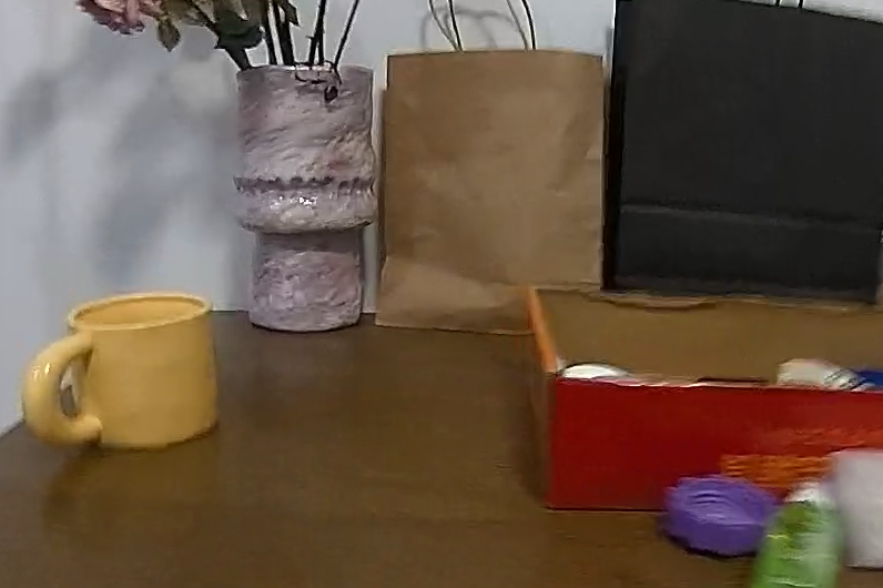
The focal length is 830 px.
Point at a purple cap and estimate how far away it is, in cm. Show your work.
Position in the image: (709, 516)
Endpoints: (665, 504), (767, 525)
Size in the image = √((767 - 665)² + (525 - 504)²) = 104 px
Physical size ≈ 4.9 cm
Depth = focal length · physical size / size in the image = 830 · 4.9 / 104 = 39.1 cm
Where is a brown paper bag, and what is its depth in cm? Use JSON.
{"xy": [493, 135], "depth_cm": 73.1}
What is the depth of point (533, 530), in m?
0.397
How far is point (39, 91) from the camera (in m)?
0.768
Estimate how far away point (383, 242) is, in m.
0.786
